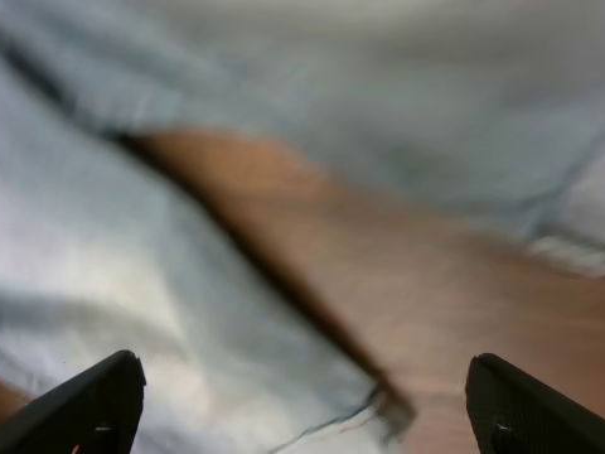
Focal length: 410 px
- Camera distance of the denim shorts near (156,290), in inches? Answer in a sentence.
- That's 10.0in.
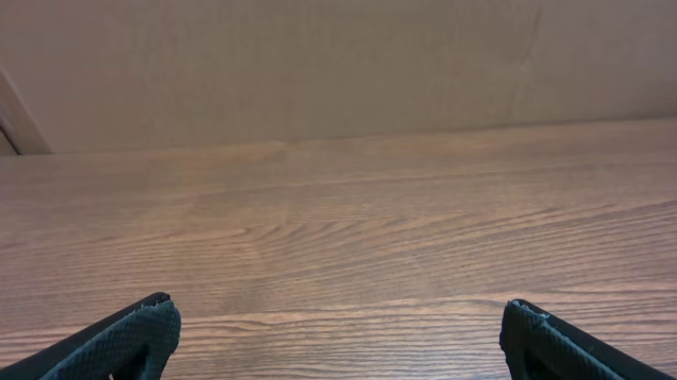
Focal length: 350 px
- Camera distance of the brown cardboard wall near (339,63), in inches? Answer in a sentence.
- That's 21.4in.
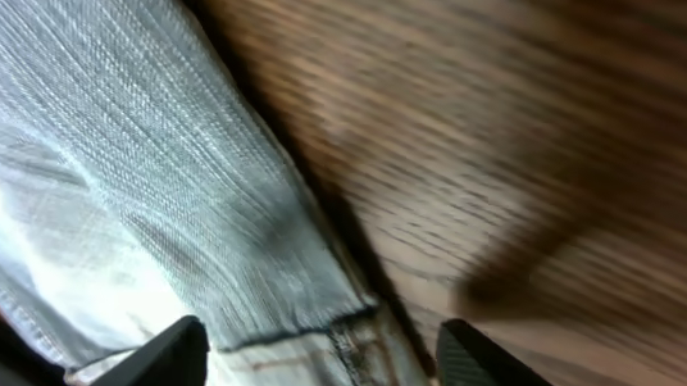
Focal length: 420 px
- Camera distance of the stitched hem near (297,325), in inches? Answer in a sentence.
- That's 4.5in.
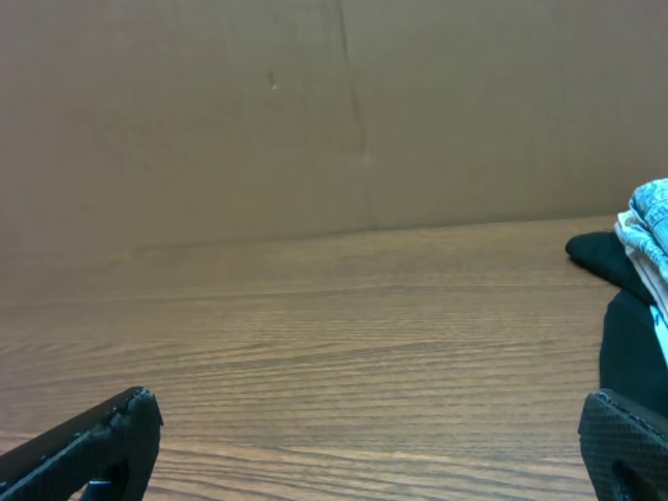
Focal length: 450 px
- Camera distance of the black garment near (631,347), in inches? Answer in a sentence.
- That's 13.0in.
